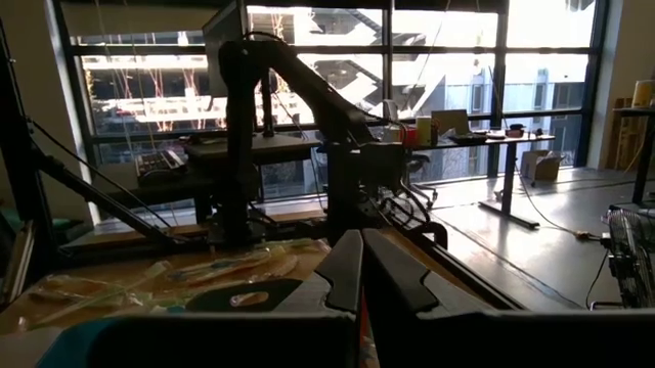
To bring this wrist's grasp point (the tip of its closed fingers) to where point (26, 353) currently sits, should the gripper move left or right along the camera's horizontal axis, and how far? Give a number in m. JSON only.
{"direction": "left", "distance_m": 0.327}

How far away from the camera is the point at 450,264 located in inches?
23.48

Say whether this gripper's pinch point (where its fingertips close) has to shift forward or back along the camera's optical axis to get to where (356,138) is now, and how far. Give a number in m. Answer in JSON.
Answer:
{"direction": "forward", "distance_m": 0.437}

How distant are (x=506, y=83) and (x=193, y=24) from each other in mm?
3600

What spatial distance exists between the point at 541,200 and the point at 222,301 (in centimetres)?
389.9

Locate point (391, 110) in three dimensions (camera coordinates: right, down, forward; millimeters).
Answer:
(604, -770, 3505)

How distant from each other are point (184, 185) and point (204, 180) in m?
0.064

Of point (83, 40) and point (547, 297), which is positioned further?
point (83, 40)

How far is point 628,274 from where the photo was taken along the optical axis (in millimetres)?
1501

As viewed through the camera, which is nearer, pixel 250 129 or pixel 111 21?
pixel 250 129

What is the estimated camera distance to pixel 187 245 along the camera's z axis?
708 millimetres

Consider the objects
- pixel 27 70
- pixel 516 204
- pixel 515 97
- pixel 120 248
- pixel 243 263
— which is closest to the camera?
pixel 243 263

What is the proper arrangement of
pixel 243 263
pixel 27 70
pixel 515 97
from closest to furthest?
pixel 243 263 < pixel 27 70 < pixel 515 97

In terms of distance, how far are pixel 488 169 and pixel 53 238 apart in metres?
4.252

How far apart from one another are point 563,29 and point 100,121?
17.515 ft

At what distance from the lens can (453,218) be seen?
3.180m

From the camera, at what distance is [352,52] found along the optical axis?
11.685ft

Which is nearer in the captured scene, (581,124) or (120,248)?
(120,248)

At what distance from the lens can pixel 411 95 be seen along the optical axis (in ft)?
12.511

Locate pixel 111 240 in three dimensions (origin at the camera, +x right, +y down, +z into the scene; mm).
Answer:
(-495, 126, 730)

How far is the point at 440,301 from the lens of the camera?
0.202 ft

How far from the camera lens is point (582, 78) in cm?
434.8

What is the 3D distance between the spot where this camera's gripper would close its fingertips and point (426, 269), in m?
0.034

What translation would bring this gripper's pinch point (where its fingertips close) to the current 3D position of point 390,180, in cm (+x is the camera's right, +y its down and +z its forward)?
(7.7, -2.4, 40.8)

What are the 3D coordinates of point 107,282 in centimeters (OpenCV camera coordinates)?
(-40.4, 17.7, 58.8)

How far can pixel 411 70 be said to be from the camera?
3.749 metres

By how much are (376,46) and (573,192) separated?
2769mm
